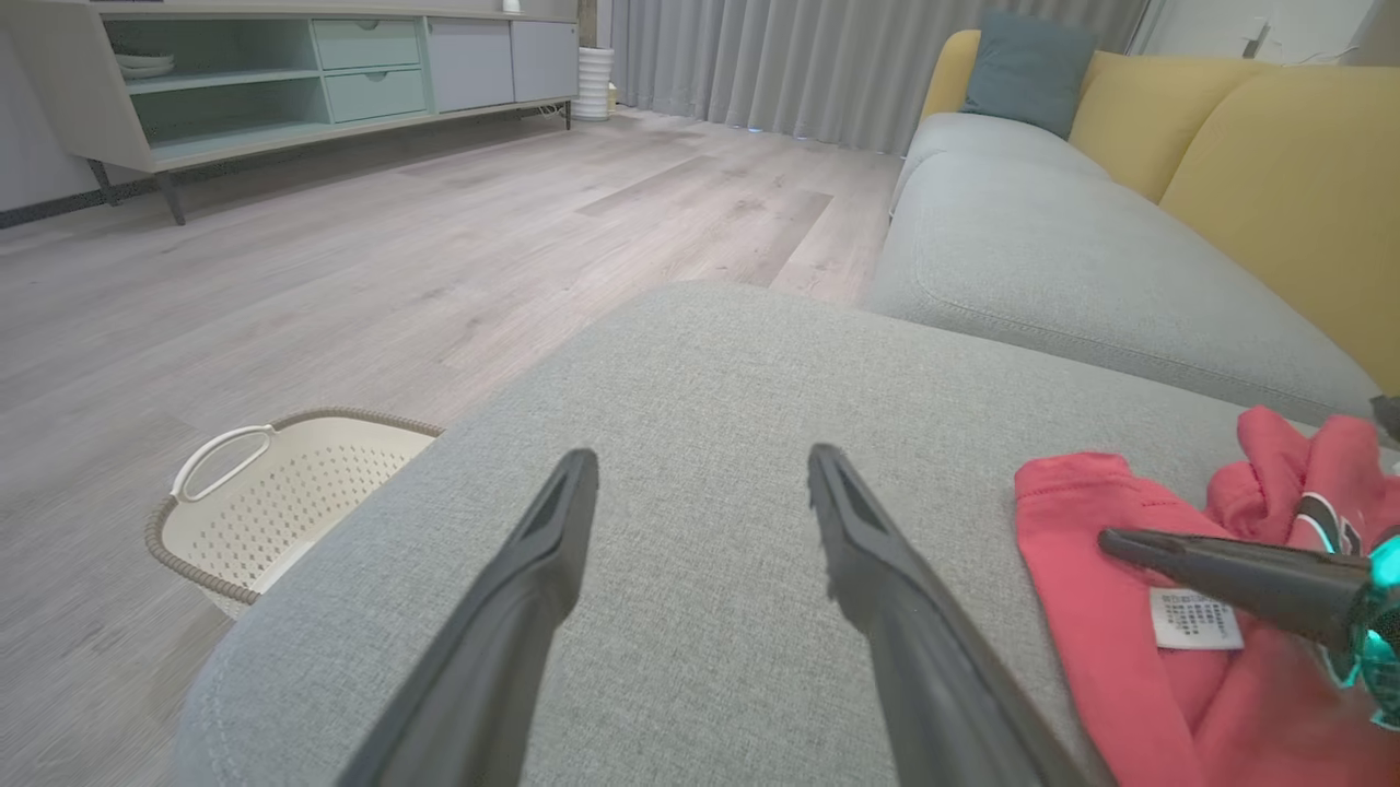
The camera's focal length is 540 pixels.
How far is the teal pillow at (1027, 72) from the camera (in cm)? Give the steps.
Actual size: about 43.5 cm
Edges: (975, 60), (1080, 85)
Size in pixels = sqrt((1080 - 975)^2 + (85 - 60)^2) = 108 px
Depth = focal length * actual size / size in pixels = 540 * 43.5 / 108 = 217.5 cm
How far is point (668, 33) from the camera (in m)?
3.373
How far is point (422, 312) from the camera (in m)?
1.112
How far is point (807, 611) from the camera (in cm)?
21.3
